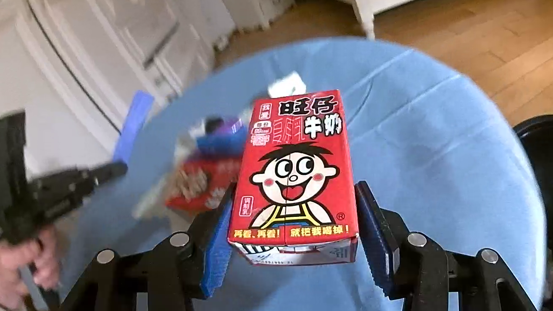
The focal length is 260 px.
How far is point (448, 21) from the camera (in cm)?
130.7
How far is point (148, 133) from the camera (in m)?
0.414
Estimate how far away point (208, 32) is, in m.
2.441
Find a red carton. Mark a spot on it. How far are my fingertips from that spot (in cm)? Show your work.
Where the fingertips would meet: at (295, 199), depth ≈ 12.9 cm
Red carton: at (293, 208), depth ≈ 9.5 cm
Ahead = object depth − fingertip depth = 9.5 − 12.9 = -3.4 cm
Right of the fingertips ≈ -0.1 cm
Down from the fingertips ≈ -0.6 cm
Distance = √(ahead² + right² + down²) = √((-3.4)² + (-0.1)² + (-0.6)²) = 3.5 cm
